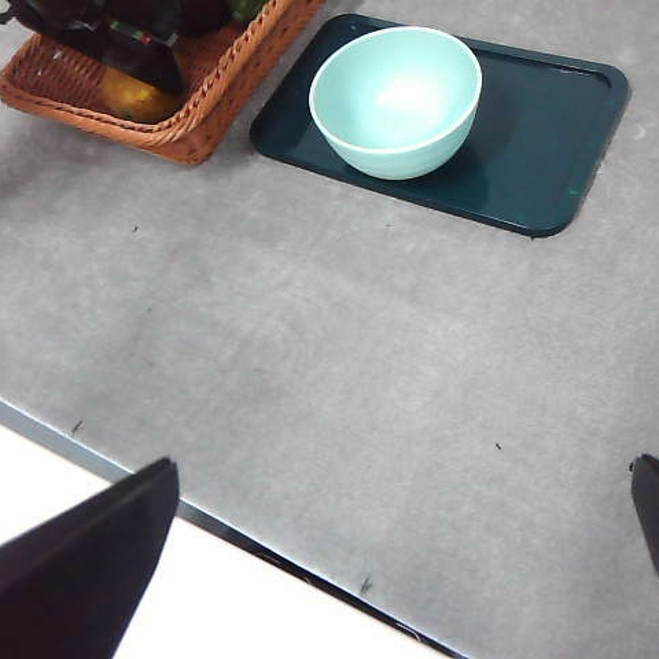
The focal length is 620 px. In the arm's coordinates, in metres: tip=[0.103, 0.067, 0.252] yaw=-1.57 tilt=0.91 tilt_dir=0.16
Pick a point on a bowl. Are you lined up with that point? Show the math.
Bowl: pixel (396, 95)
Going straight down, the gripper lands at: (492, 606)
Gap right in the picture ≈ -0.050 m
Gap up in the picture ≈ 0.358 m
Picture right, in the arm's axes = (cos(yaw), sin(yaw)) = (cos(-1.57), sin(-1.57)) = (0.001, -1.000)
Picture up, in the arm's axes = (-sin(yaw), cos(yaw)) = (1.000, 0.001)
Move = gap right × picture right + gap up × picture up = -0.050 × (0.001, -1.000) + 0.358 × (1.000, 0.001) = (0.358, 0.050) m
Goal = tip + move = (0.103, 0.067) + (0.358, 0.050) = (0.461, 0.117) m
Distance to move = √(0.358² + 0.050²) = 0.361 m
Lined up (within 0.02 m)? 0.361 ≥ 0.02, so no
